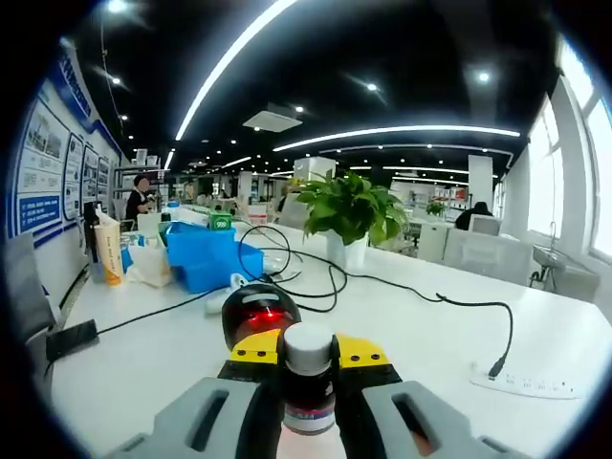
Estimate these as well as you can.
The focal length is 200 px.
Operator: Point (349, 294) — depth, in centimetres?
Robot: Around 49.5 centimetres.
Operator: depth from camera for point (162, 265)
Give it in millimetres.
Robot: Roughly 408 millimetres.
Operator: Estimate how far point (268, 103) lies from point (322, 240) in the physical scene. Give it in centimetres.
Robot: About 327.2 centimetres.
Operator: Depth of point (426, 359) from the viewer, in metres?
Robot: It's 0.249 metres away.
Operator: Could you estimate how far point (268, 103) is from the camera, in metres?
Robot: 3.048 metres, roughly.
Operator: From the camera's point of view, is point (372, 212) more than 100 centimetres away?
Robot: No.
